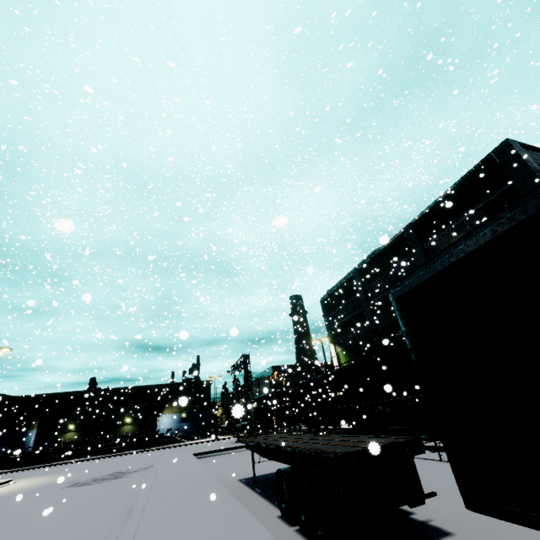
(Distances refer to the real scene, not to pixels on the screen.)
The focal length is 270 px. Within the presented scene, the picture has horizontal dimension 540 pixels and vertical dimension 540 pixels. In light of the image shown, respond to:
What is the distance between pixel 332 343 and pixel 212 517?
28.5 metres

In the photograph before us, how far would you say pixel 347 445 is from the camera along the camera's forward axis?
244 inches

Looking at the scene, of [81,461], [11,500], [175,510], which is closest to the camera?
[175,510]

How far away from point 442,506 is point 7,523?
14344mm

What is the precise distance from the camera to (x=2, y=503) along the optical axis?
13.8 meters

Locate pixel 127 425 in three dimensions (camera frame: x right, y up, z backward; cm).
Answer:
(-2360, -2584, -4481)

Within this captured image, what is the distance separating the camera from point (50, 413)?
4862 centimetres

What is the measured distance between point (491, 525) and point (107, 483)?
1840cm

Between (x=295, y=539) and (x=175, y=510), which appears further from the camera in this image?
(x=175, y=510)

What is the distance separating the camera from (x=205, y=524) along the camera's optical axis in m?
6.06

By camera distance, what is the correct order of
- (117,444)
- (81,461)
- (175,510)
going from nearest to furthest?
1. (175,510)
2. (81,461)
3. (117,444)

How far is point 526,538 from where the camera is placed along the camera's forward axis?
4.73 m

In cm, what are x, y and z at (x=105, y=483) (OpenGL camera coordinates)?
(-942, -1227, -1549)

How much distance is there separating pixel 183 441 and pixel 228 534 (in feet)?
156

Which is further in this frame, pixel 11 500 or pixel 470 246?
pixel 11 500

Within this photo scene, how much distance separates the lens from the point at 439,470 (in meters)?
8.47

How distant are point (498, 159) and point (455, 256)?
749 inches

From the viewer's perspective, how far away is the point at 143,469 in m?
19.6

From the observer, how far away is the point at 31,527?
8.72 meters

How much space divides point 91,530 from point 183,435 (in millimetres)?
49909

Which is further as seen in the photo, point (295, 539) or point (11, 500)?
point (11, 500)

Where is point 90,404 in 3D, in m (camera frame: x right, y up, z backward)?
(-33.83, -25.39, -50.94)

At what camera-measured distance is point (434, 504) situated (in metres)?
6.75
